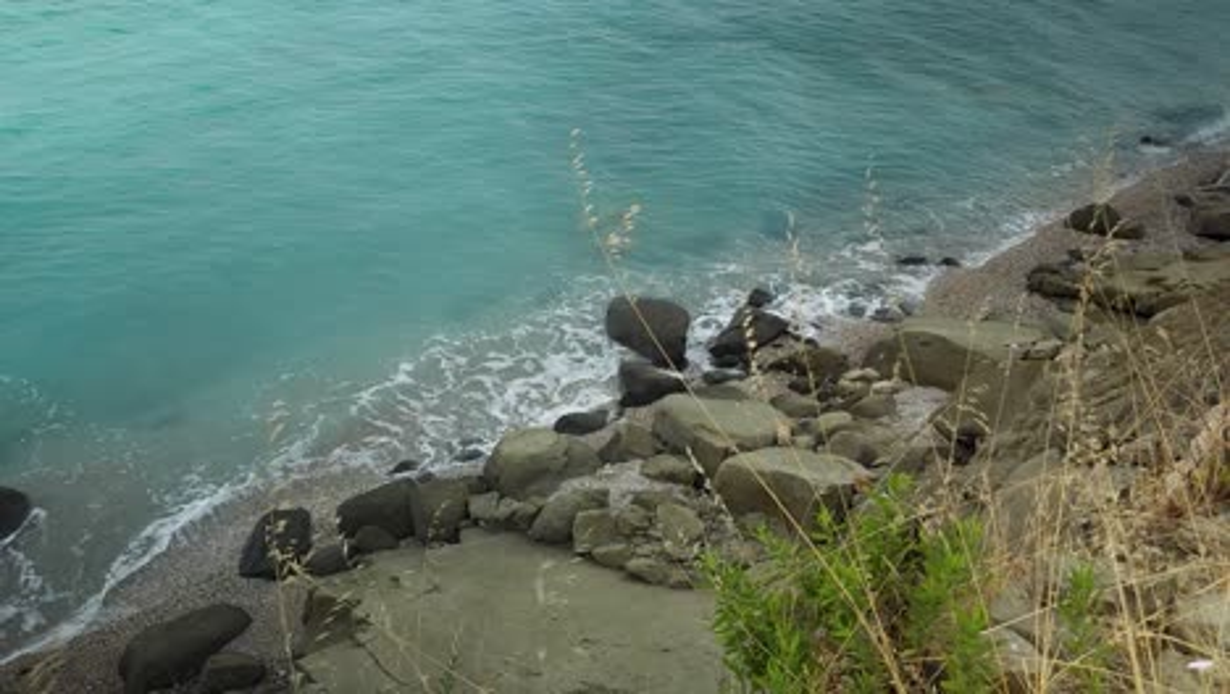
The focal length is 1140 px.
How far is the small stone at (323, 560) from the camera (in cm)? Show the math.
Edges: (304, 560), (349, 560)
Physical size ~ 34.6 cm
Apparent size = 349 - 304 = 45 px
Distance from the camera = focal length * physical size / apparent size = 1140 * 34.6 / 45 = 876.5 cm
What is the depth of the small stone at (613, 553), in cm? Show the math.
Edges: (588, 554), (633, 554)
Physical size ~ 30.5 cm
Apparent size = 633 - 588 = 45 px
Distance from the camera = focal length * physical size / apparent size = 1140 * 30.5 / 45 = 772.7 cm
